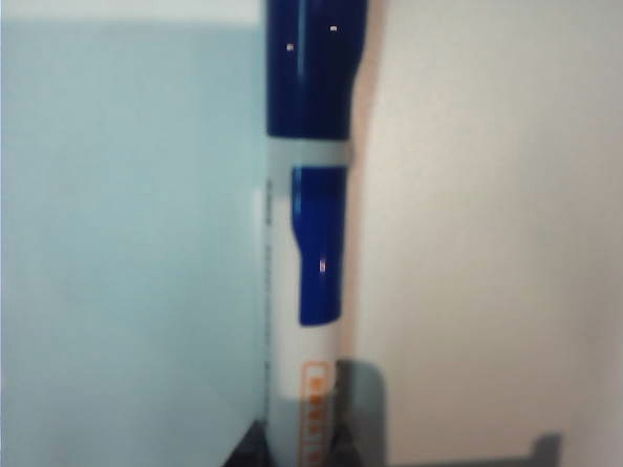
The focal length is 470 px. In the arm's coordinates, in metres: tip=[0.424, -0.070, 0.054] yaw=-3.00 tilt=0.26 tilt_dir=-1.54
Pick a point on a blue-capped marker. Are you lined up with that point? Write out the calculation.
Blue-capped marker: pixel (316, 36)
Spot straight below the gripper: (298, 443)
Error right in the image ~ 0.004 m
Error up in the image ~ 0.074 m
Image right, in the arm's axes = (cos(yaw), sin(yaw)) = (cos(-3.00), sin(-3.00)) = (-0.990, -0.141)
Image up, in the arm's axes = (-sin(yaw), cos(yaw)) = (0.141, -0.990)
Move = error right * image right + error up * image up = 0.004 * (-0.990, -0.141) + 0.074 * (0.141, -0.990) = (0.006, -0.074) m
New position = tip + move = (0.424, -0.070) + (0.006, -0.074) = (0.430, -0.144) m
Distance to move = sqrt(0.006**2 + (-0.074)**2) = 0.074 m
Lined up (within 0.02 m)? 0.074 >= 0.02, so no
